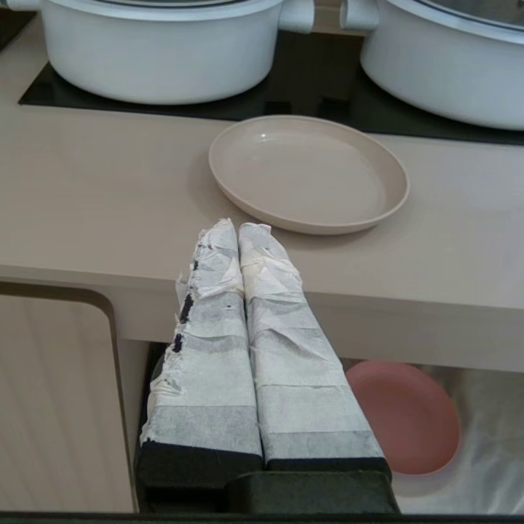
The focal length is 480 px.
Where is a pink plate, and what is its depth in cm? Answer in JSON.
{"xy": [408, 406], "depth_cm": 77.4}
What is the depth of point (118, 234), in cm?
41.9
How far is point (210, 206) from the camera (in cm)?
45.4
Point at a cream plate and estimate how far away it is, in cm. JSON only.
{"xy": [304, 172], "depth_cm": 50.6}
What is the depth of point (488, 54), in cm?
53.3
